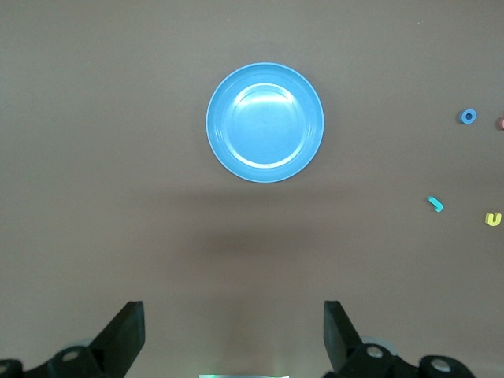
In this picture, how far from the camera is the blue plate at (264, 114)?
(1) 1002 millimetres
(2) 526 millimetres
2
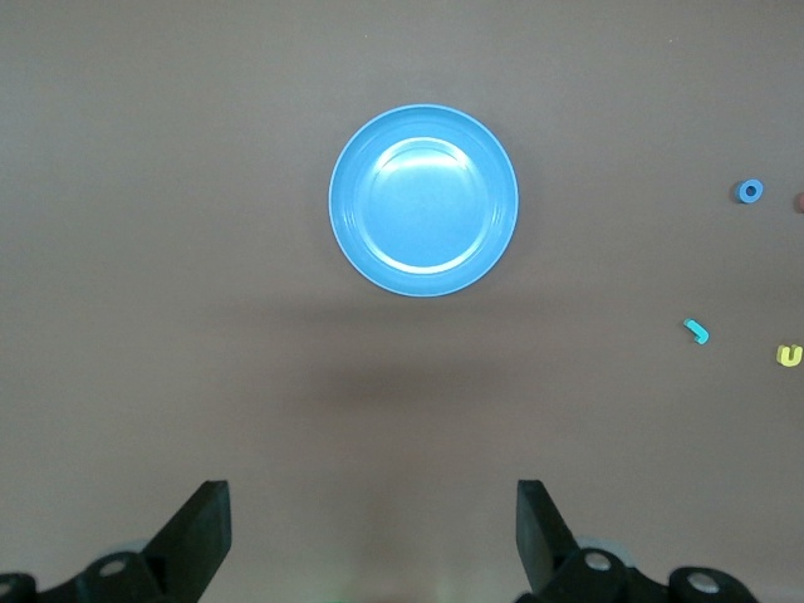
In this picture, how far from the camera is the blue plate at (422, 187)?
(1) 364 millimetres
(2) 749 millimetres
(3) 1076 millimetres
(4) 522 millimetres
4
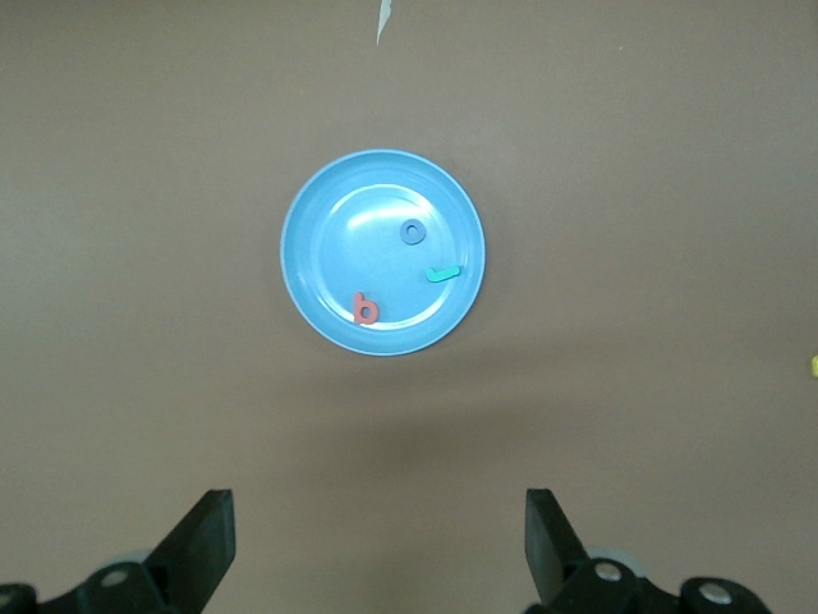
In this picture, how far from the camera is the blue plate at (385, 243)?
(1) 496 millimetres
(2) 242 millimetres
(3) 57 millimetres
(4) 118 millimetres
1
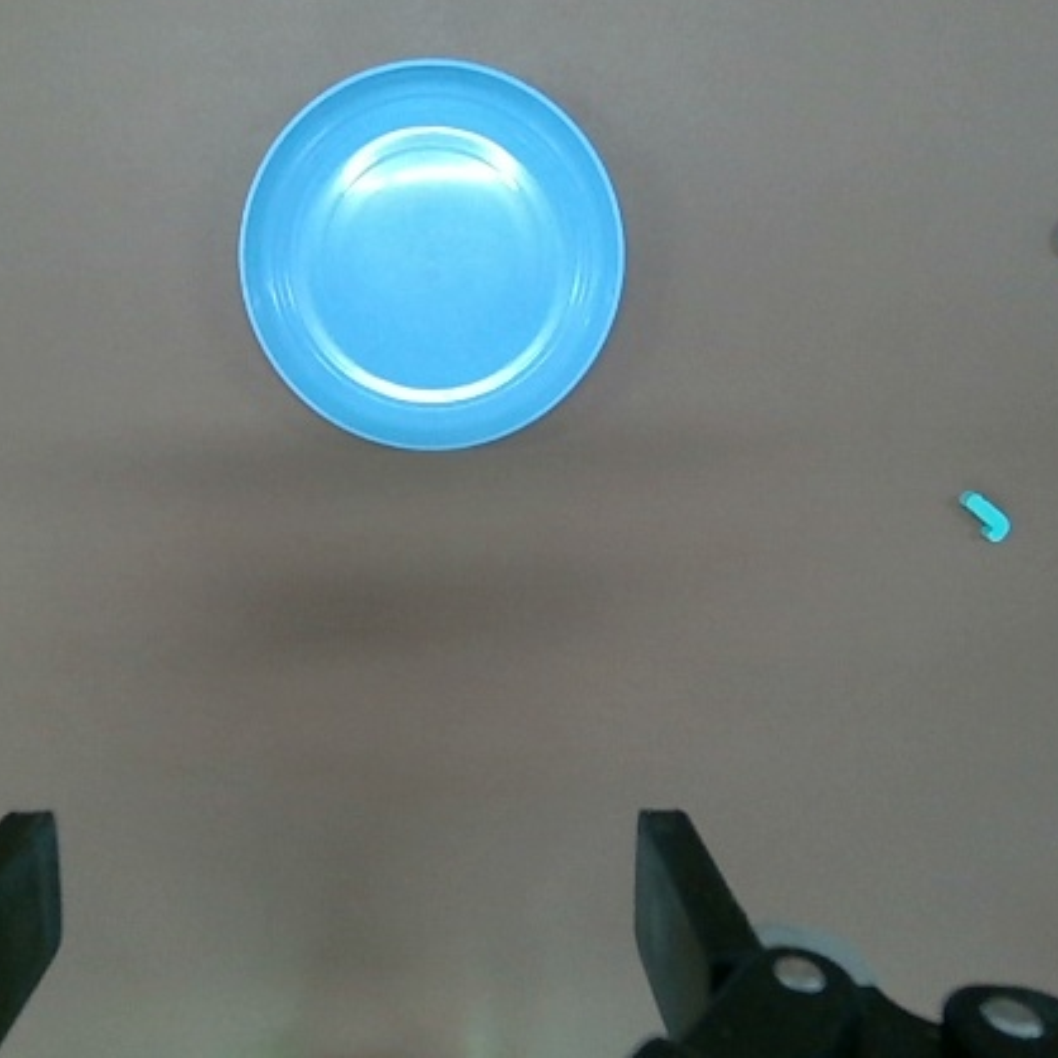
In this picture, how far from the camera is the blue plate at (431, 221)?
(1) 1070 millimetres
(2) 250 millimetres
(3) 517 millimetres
3
